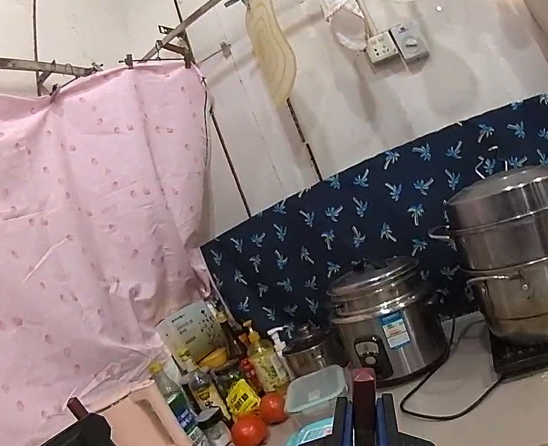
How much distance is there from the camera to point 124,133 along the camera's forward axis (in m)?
1.149

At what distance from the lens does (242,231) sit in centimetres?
127.0

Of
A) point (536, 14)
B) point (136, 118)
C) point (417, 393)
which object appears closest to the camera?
point (417, 393)

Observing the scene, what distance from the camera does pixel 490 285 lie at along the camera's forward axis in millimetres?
642

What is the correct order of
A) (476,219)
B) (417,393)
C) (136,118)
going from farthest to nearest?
(136,118) → (417,393) → (476,219)

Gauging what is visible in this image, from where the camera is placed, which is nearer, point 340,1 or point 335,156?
point 340,1

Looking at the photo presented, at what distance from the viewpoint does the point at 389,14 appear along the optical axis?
110.0 cm

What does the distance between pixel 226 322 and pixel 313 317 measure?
28.2 cm

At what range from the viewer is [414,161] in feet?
3.275

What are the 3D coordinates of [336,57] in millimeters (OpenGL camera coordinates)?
(170, 541, -1188)

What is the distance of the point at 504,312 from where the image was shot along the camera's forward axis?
2.054ft

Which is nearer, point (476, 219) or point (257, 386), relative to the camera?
point (476, 219)

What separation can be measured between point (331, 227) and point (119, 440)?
31.11 inches

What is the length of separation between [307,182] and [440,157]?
0.445 m

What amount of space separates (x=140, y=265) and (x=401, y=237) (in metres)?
0.755

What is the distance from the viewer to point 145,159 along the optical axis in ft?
3.868

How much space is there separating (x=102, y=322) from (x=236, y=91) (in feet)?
2.854

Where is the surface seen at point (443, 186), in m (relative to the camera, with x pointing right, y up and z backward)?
(0.437, 0.109, -0.970)

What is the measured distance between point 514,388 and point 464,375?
148 millimetres

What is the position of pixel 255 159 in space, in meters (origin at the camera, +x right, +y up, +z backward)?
(-0.067, 0.219, -1.344)

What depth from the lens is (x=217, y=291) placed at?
135.5cm

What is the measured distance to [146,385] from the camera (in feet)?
2.156

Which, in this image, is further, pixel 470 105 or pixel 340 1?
pixel 470 105
